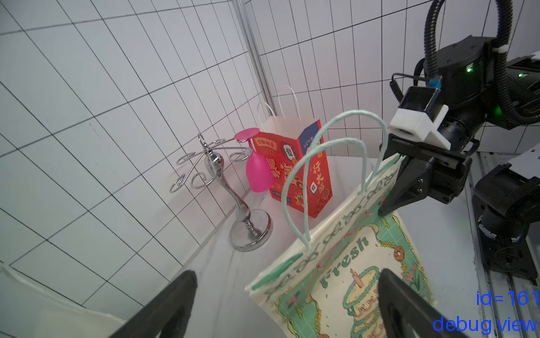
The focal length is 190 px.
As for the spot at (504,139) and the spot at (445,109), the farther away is the spot at (504,139).
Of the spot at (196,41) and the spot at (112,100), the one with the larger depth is the spot at (196,41).
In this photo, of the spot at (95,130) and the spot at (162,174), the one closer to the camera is the spot at (95,130).
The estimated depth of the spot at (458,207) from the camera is 48.9 cm.
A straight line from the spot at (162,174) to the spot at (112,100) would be 20.5 cm long.
